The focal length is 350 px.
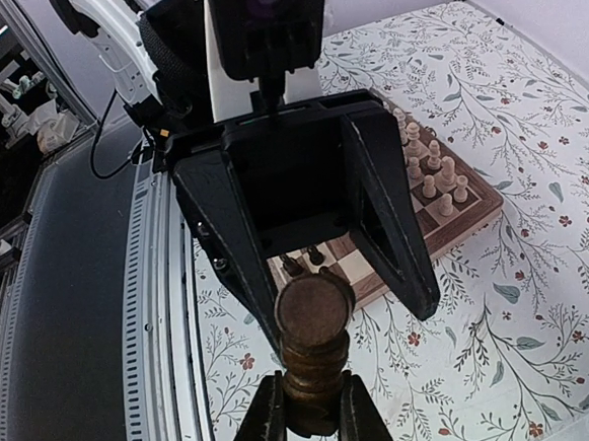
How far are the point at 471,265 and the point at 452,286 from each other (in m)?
0.034

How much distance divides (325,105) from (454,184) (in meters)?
0.287

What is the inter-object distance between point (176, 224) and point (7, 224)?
63.0cm

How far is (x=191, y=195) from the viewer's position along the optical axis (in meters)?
0.120

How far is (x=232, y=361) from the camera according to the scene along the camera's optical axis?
0.374 m

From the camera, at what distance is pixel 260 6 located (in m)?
0.094

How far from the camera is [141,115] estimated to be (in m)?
0.562

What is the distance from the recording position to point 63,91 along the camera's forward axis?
27.31 inches

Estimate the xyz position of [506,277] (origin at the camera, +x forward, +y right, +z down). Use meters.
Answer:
(0.325, 0.230, 0.063)

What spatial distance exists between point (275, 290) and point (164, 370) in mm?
366

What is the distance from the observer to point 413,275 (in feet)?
0.361

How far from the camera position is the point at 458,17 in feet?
2.050

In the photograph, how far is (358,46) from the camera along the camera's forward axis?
65.2cm

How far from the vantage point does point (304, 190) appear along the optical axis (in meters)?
0.158

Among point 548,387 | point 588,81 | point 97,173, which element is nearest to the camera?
point 548,387

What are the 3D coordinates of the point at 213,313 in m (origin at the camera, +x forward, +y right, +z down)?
(0.416, -0.102, 0.117)

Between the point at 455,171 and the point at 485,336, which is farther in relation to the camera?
the point at 455,171

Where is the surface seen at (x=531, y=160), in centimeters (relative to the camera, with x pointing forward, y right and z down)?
(38.7, 32.0, -8.0)

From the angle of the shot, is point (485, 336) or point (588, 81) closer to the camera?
point (485, 336)

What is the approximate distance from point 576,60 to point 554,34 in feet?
0.233

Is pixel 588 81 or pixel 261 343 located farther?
pixel 588 81

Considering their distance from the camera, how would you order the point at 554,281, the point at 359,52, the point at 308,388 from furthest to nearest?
the point at 359,52 > the point at 554,281 > the point at 308,388

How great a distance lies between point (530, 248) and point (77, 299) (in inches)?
26.55
